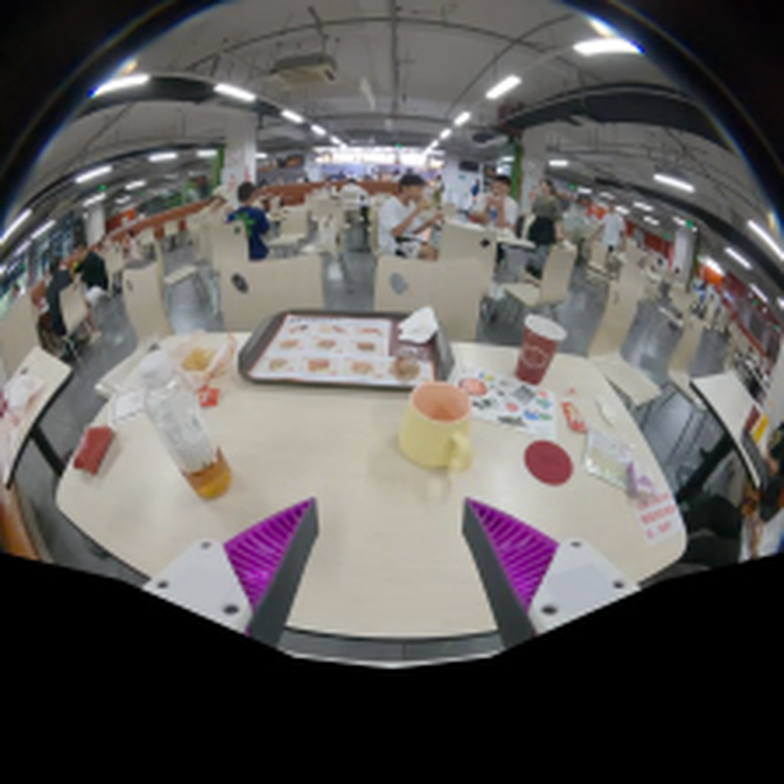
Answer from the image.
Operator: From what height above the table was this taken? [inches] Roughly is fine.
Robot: The camera is at 14 inches.
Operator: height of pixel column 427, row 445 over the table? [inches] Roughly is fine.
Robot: It's 2 inches up.
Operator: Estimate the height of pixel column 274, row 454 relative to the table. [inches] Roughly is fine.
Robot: It's 0 inches up.
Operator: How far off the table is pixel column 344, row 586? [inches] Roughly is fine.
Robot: Its height is 0 inches.
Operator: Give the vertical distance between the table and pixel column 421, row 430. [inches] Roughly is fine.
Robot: It's 3 inches up.
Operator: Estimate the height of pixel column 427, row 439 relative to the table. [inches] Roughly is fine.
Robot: Its height is 2 inches.
